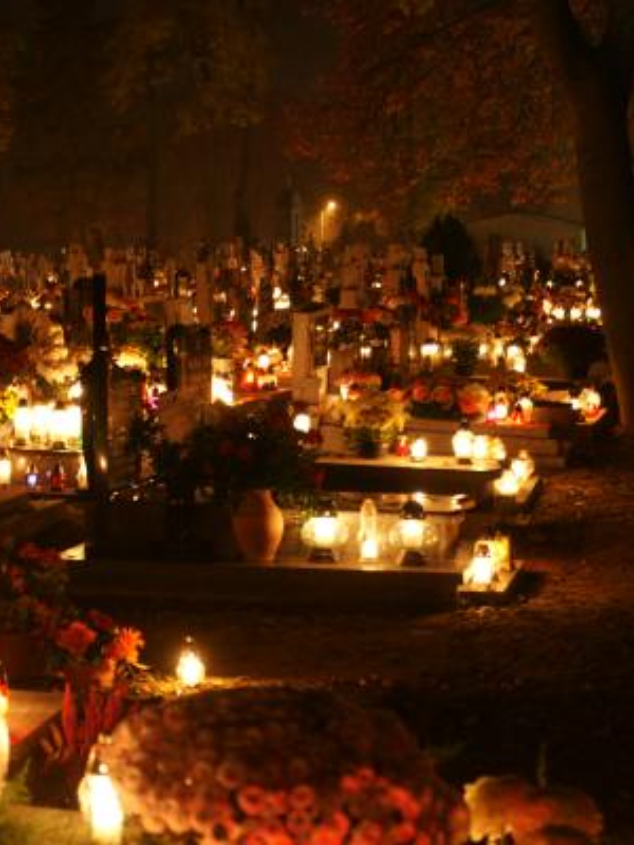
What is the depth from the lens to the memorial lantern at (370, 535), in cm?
825.0
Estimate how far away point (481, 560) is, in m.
8.135
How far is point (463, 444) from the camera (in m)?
11.035
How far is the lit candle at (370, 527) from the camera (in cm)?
825.0
